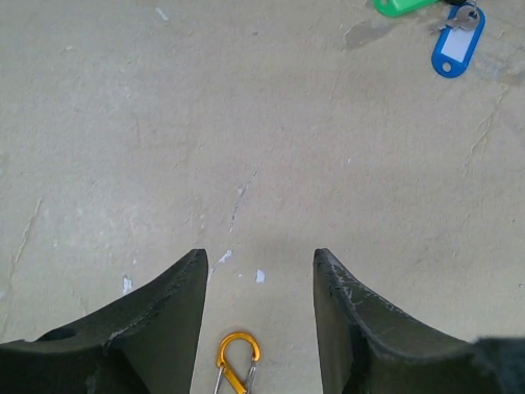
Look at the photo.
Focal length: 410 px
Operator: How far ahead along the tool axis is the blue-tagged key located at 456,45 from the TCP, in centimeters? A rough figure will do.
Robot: about 14 cm
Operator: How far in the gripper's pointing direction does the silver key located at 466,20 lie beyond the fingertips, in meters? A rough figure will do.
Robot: about 0.16 m
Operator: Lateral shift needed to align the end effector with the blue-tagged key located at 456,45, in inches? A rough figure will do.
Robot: 4 in to the right
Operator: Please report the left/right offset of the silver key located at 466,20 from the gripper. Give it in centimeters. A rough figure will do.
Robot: 12 cm to the right
